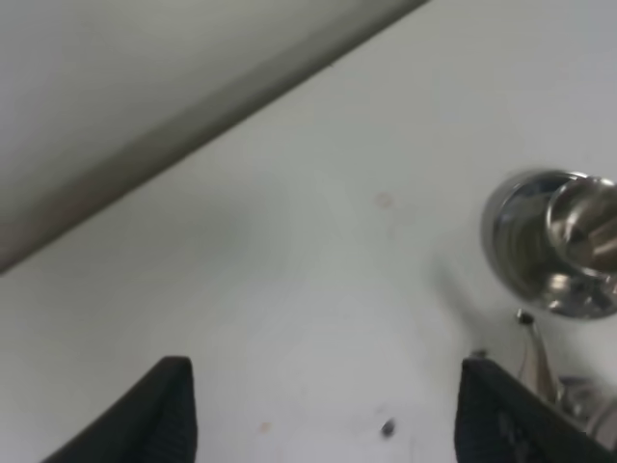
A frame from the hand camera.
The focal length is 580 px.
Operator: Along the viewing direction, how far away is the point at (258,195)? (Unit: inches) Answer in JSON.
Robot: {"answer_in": 14.8}
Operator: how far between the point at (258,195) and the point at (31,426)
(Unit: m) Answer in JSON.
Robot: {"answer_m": 0.184}
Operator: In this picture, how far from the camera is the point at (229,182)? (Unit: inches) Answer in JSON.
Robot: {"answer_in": 14.9}
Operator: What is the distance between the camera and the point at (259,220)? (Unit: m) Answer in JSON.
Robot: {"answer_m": 0.368}
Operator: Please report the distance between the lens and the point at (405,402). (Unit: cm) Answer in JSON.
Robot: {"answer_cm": 33.5}
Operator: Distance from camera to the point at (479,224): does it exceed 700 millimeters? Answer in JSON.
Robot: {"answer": false}
